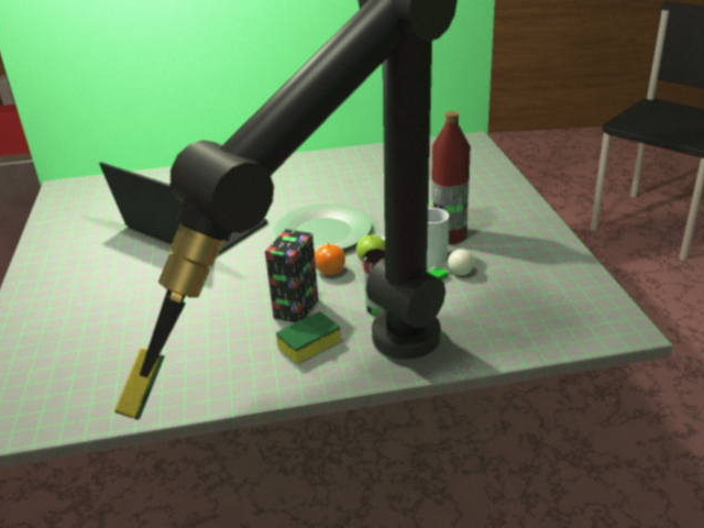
The camera is separated from the sponge at (x=138, y=387) by 3.4ft.
The plate at (x=327, y=223) lies at roughly 6.1ft from the camera.
From the viewpoint of this photo, the bottle at (x=451, y=176) is 5.4ft away.
Relative to the camera, the spot at (x=301, y=249) sits at a depth of 4.8ft.
Comparing how far the spot at (x=576, y=436) and the spot at (x=340, y=336) are from the camera, the farther is the spot at (x=576, y=436).
As the crow flies, the bottle at (x=451, y=176) to the sponge at (x=138, y=387) is 2.9ft.
